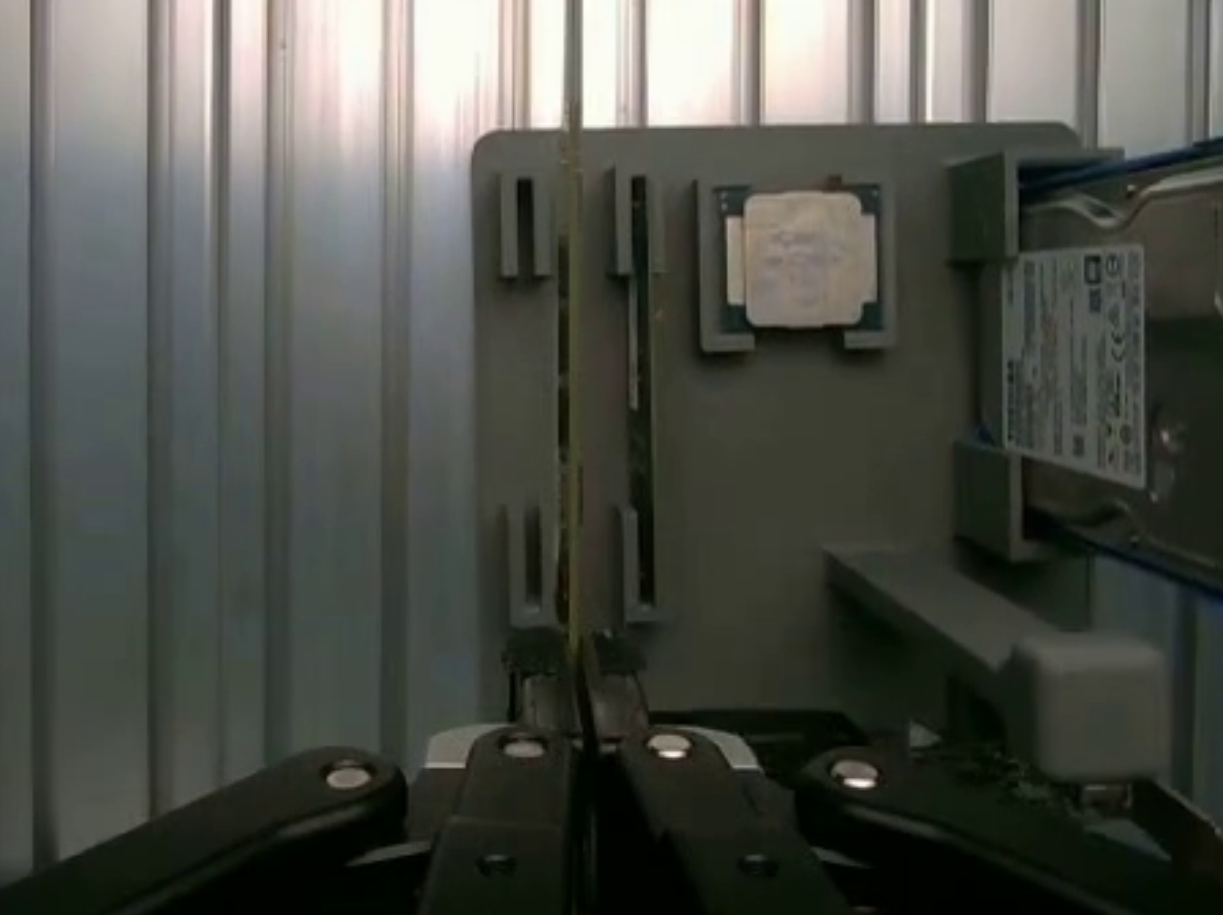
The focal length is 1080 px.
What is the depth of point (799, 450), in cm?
36.0
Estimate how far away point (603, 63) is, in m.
0.365
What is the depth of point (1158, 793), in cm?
27.1
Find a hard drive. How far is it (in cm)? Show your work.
Location: (1191, 385)
Endpoints: (1195, 151), (1195, 584)
Size in pixels = 584 − 151 = 433 px
True size ≈ 10.3 cm
Distance from the camera = focal length × true size ÷ size in pixels = 1080 × 10.3 ÷ 433 = 25.7 cm
